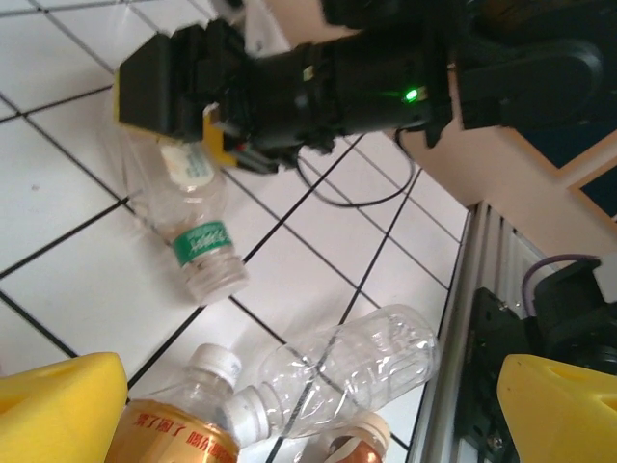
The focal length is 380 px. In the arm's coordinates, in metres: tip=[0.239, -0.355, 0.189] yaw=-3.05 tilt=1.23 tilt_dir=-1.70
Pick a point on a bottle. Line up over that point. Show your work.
Bottle: pixel (172, 424)
Spot straight below the gripper: (181, 452)
Offset right in the image ≈ -0.006 m
Offset up in the image ≈ 0.011 m
Image right, in the arm's axes = (cos(yaw), sin(yaw)) = (cos(-3.05), sin(-3.05)) = (-0.996, -0.091)
Image up, in the arm's axes = (-sin(yaw), cos(yaw)) = (0.091, -0.996)
Move = offset right * image right + offset up * image up = -0.006 * (-0.996, -0.091) + 0.011 * (0.091, -0.996) = (0.007, -0.010) m
New position = tip + move = (0.239, -0.355) + (0.007, -0.010) = (0.246, -0.365) m
Length of the move = sqrt(0.007^2 + (-0.010)^2) = 0.012 m
Lined up before the move (within 0.02 m)? 0.012 < 0.02, so yes
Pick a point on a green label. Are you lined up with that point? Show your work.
Green label: pixel (206, 236)
Spot straight below the gripper: (181, 452)
Offset right in the image ≈ -0.007 m, ignoring height (the point only appears right of the landing spot because of the viewpoint)
Offset up in the image ≈ 0.129 m
Image right, in the arm's axes = (cos(yaw), sin(yaw)) = (cos(-3.05), sin(-3.05)) = (-0.996, -0.091)
Image up, in the arm's axes = (-sin(yaw), cos(yaw)) = (0.091, -0.996)
Move = offset right * image right + offset up * image up = -0.007 * (-0.996, -0.091) + 0.129 * (0.091, -0.996) = (0.019, -0.128) m
New position = tip + move = (0.239, -0.355) + (0.019, -0.128) = (0.258, -0.483) m
Length of the move = sqrt(0.019^2 + (-0.128)^2) = 0.129 m
Lined up (within 0.02 m)? 0.129 >= 0.02, so no
